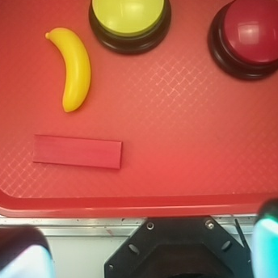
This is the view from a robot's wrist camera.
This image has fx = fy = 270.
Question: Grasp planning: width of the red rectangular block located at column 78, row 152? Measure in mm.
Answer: 28

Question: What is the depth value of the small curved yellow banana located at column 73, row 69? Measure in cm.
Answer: 26.8

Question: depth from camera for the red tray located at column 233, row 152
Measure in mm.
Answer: 287

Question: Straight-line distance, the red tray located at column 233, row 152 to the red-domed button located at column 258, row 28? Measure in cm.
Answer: 12.7

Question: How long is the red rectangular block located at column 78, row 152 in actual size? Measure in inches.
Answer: 3.6

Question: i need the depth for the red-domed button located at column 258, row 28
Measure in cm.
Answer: 25.6

